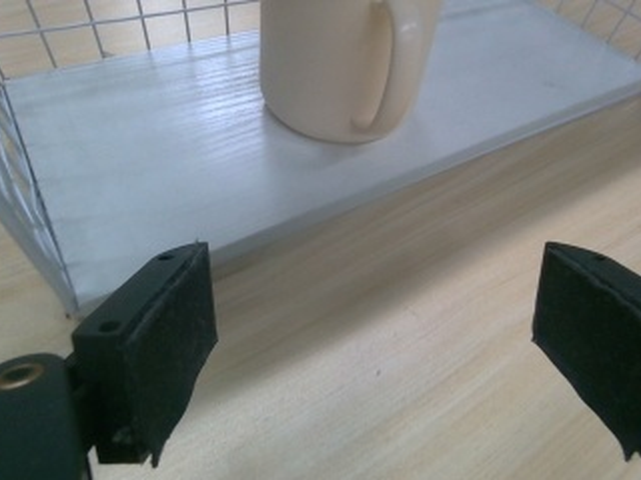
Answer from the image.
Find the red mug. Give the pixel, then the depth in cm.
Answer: I don't see the red mug anywhere in the frame.
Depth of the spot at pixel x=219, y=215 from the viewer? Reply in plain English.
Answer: Its depth is about 18.7 centimeters.
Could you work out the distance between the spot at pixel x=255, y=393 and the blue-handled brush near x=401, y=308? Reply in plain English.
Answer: I don't see a blue-handled brush.
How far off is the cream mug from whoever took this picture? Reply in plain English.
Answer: 18.1 centimeters, roughly.
